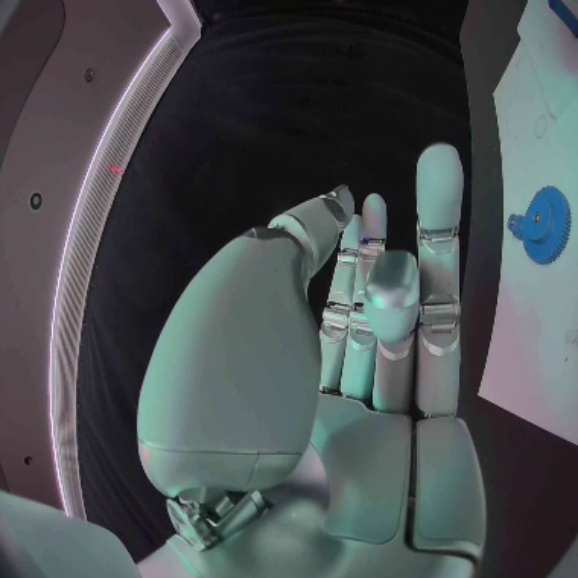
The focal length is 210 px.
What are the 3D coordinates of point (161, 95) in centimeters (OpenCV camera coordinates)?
(-82.5, -96.2, 95.4)

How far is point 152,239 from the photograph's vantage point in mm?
788

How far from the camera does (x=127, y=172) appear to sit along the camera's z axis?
94.9cm

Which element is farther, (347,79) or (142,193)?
(142,193)

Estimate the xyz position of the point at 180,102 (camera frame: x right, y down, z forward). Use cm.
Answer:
(-60.0, -78.7, 85.8)

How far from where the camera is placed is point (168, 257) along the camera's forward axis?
29.33 inches

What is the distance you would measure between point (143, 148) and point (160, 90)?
1.182 feet

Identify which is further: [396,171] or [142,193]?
[142,193]

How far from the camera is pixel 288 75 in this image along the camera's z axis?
651 mm

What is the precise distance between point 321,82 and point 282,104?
160 mm

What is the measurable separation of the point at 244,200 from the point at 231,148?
20.1 centimetres

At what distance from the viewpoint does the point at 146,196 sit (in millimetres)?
838

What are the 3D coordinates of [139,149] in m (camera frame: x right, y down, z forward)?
(-0.890, -0.633, 0.934)

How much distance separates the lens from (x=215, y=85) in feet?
2.560

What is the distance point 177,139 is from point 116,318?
760mm

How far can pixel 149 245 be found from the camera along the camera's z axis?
79.1 cm

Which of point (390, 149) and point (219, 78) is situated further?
point (219, 78)

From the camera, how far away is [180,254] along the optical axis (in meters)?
0.723

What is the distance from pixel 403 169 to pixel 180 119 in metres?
1.025

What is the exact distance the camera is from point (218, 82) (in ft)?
2.548

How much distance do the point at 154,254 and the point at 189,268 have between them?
23.0cm
